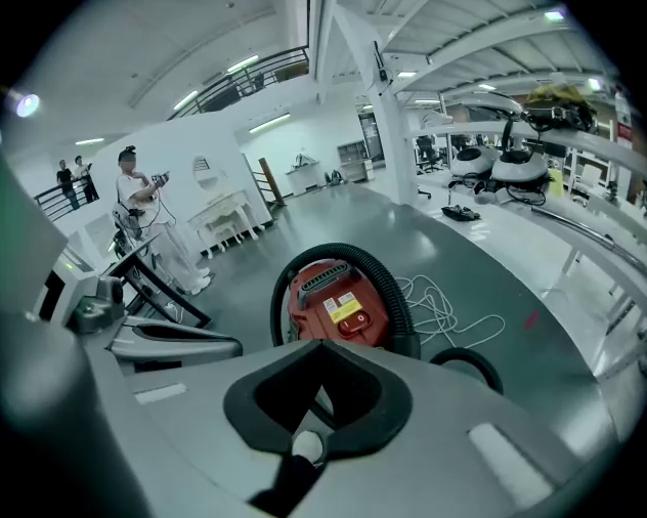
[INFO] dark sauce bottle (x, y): can't see any dark sauce bottle
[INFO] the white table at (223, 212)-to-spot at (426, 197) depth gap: 0.30 metres
